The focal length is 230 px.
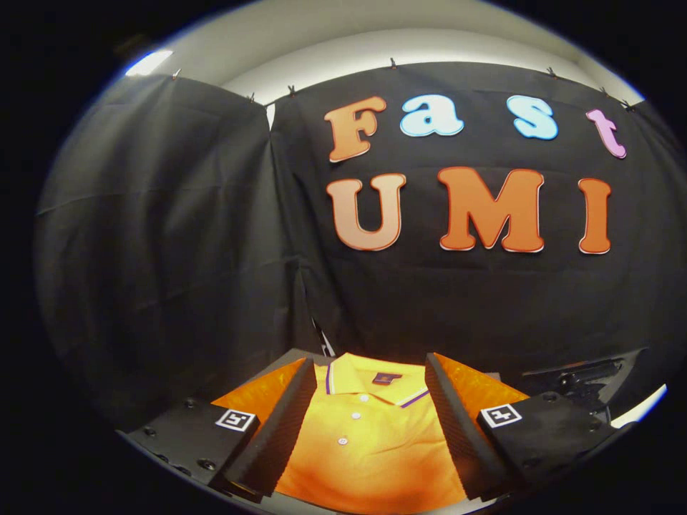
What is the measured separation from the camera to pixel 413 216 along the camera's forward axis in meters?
0.791

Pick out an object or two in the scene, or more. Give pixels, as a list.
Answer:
- orange polo shirt (368,435)

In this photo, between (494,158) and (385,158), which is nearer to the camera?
(494,158)

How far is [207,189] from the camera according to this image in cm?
67.6

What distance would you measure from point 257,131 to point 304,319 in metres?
1.023

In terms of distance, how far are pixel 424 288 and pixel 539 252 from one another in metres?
0.481

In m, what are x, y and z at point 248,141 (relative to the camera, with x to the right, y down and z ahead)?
(-0.415, -0.549, 0.788)

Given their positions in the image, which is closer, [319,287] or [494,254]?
[494,254]

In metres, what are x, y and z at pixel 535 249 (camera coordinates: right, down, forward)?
(0.664, -0.037, 0.596)

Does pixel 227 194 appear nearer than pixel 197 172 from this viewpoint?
No

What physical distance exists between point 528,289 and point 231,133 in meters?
1.338

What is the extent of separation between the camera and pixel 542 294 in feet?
1.984

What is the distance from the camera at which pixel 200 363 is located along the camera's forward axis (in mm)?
621

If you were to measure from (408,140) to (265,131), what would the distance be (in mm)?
633

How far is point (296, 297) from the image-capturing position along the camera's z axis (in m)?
1.043

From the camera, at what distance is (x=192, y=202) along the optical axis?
63.2cm

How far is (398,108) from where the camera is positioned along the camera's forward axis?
0.722m

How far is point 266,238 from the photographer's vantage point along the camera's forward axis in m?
0.913
